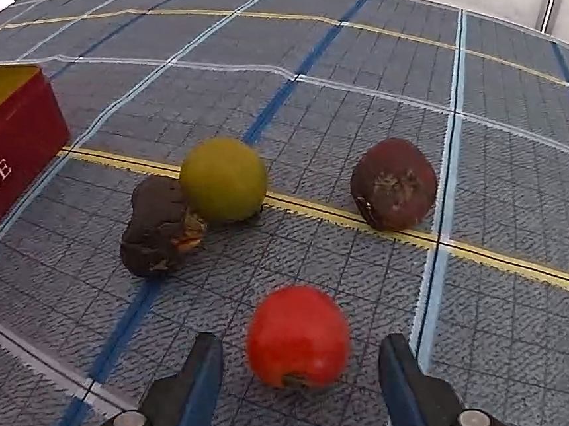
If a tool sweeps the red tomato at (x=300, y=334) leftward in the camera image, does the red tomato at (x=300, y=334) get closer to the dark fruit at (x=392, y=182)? no
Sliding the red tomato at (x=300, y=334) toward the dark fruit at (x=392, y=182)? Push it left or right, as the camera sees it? right
